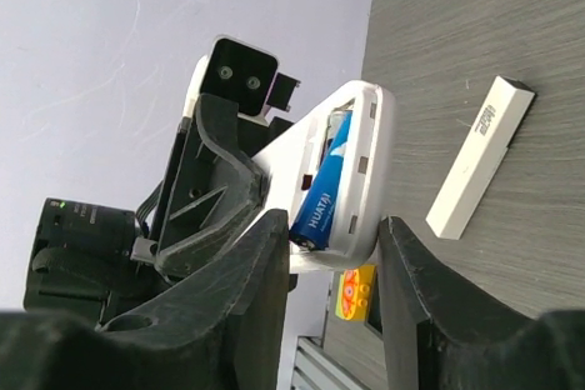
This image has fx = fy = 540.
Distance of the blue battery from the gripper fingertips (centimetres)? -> 0.7cm
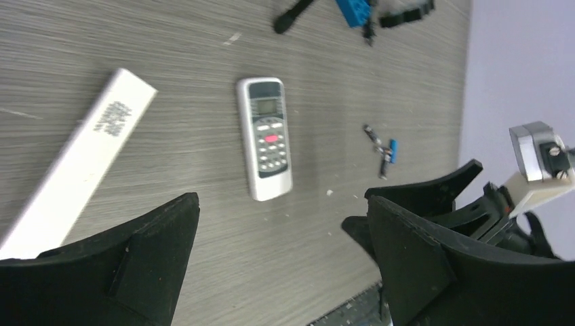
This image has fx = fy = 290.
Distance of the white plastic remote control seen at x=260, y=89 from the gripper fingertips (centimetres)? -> 19.0cm
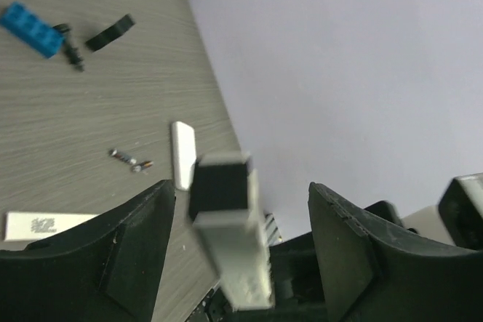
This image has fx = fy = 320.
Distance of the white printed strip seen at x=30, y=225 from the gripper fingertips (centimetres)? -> 29.9cm
